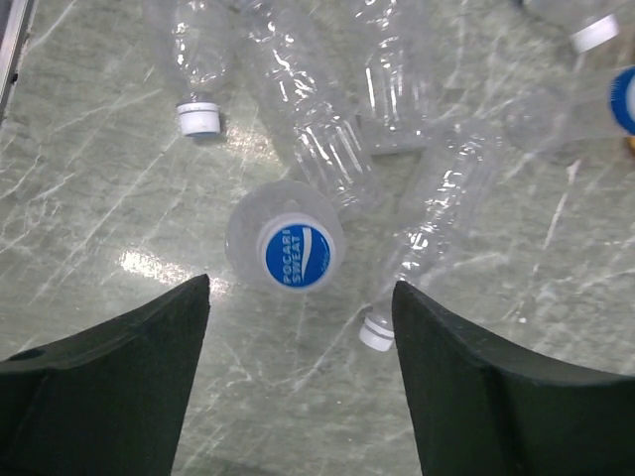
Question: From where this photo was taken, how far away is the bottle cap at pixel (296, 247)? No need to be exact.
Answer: 6 inches

